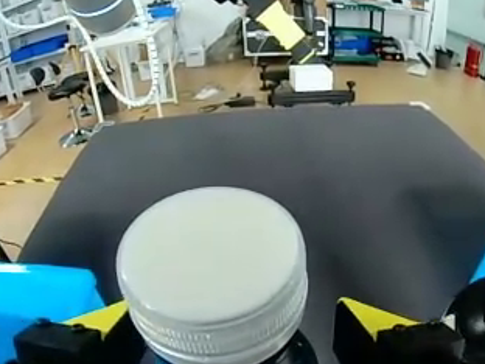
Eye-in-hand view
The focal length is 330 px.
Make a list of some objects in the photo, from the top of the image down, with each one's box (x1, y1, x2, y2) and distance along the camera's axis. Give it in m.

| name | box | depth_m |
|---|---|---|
| blue plastic bin | [11, 34, 68, 64] | 3.067 |
| red fire extinguisher | [463, 44, 482, 78] | 3.153 |
| white box | [185, 47, 205, 67] | 3.561 |
| white box | [289, 64, 334, 92] | 2.290 |
| black stool | [48, 73, 93, 148] | 2.027 |

